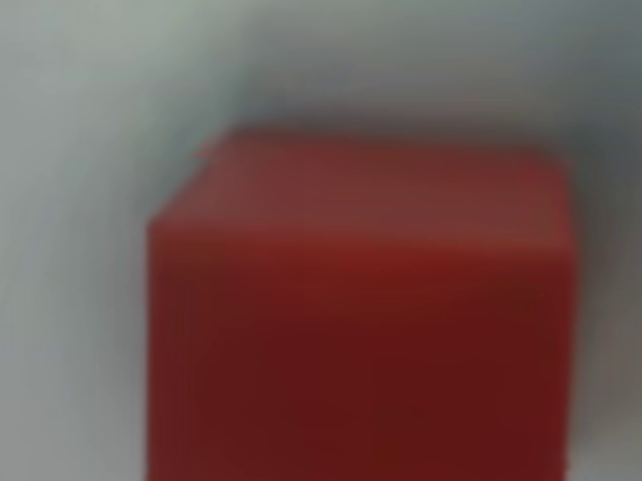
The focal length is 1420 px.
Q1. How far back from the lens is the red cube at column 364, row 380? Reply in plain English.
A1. Looking through the camera, the red cube at column 364, row 380 is about 13.5 centimeters away.

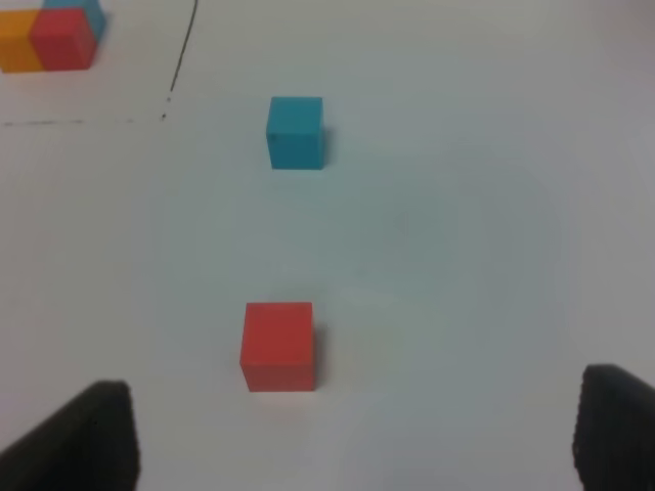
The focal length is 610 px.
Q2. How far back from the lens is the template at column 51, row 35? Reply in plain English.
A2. Looking through the camera, the template at column 51, row 35 is about 53.3 centimeters away.

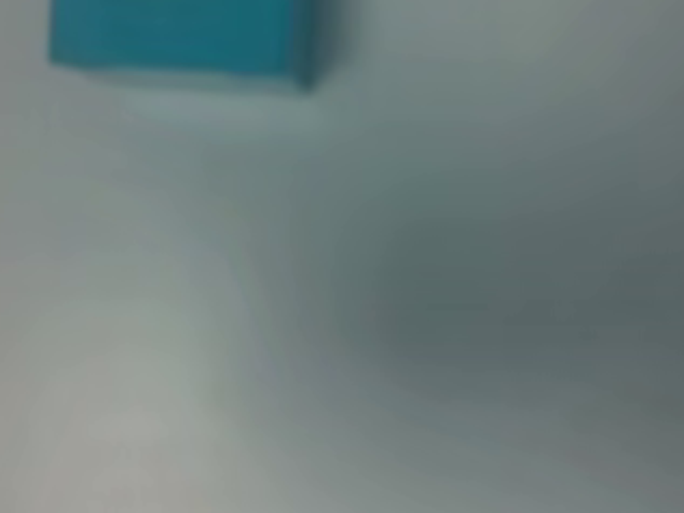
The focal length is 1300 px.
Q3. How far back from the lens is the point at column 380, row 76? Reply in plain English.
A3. Looking through the camera, the point at column 380, row 76 is about 24.1 centimeters away.

